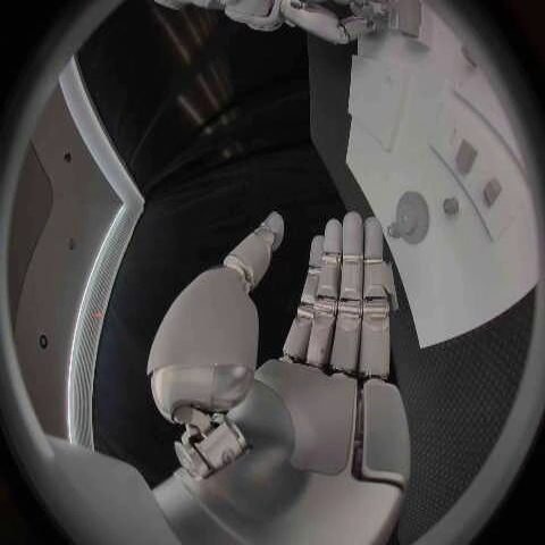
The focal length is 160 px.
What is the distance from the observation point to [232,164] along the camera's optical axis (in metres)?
1.235

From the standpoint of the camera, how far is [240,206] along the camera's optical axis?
3.318 ft

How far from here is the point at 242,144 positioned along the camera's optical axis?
43.62 inches

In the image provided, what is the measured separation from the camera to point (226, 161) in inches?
47.61

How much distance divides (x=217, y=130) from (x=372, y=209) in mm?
1231

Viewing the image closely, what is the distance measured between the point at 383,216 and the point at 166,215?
1524 millimetres

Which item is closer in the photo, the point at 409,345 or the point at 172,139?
the point at 409,345

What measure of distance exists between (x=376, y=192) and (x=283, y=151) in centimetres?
114.2

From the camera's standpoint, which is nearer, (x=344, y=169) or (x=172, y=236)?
(x=344, y=169)

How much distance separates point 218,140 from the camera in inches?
40.57

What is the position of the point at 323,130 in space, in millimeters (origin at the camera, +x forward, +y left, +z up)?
(407, -154, 369)

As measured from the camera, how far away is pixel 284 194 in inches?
38.57

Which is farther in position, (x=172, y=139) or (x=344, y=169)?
(x=172, y=139)

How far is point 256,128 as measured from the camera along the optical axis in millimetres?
992

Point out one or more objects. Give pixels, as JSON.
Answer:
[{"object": "board", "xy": [454, 239]}]

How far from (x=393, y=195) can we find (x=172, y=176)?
5.395 feet

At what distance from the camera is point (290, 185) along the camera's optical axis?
1.021 m

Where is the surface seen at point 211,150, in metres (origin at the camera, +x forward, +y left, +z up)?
(1.087, 0.536, 0.822)
